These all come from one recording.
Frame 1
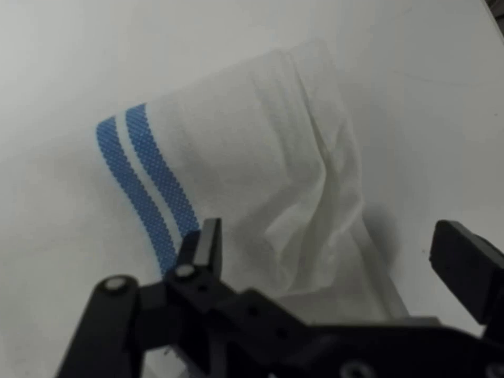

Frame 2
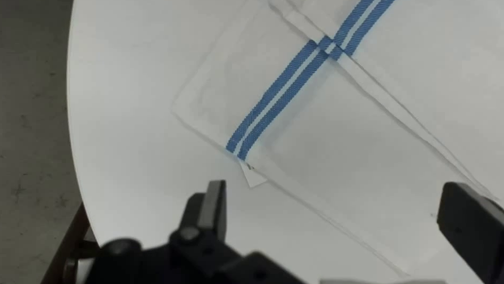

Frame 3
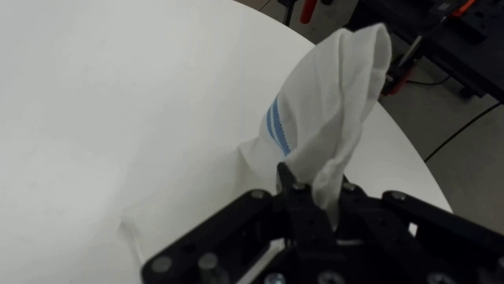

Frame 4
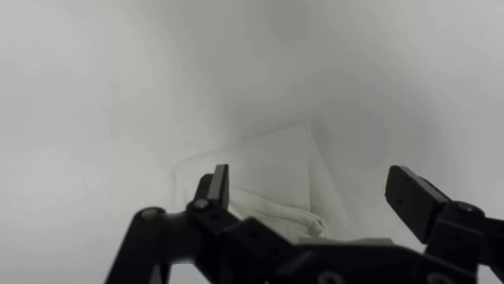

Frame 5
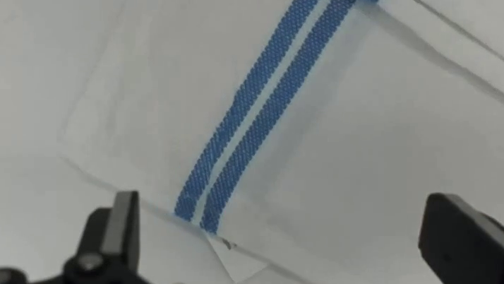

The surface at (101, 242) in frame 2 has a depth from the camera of 41.1 cm.
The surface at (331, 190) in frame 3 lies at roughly 12.4 cm from the camera.
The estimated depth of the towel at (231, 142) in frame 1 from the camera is 17.3 cm.
